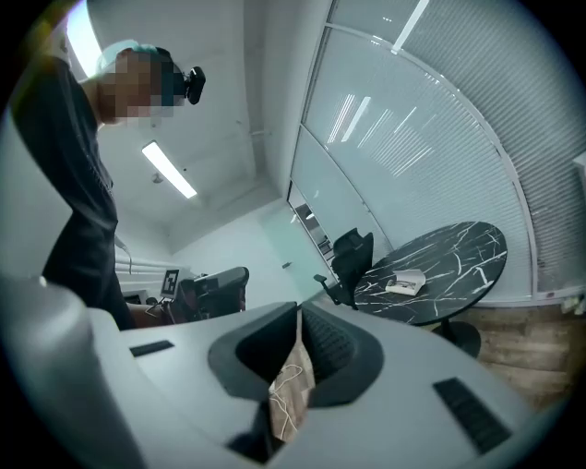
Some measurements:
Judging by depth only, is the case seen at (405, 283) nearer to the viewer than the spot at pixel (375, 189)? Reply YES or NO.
YES

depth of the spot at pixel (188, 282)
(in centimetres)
22.4 cm

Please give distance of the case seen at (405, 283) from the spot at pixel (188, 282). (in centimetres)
71.7 cm

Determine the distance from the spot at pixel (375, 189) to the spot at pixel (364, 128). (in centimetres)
49.2 cm

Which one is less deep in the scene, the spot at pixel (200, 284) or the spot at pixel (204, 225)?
the spot at pixel (200, 284)

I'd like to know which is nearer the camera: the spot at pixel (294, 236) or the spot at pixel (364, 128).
the spot at pixel (364, 128)

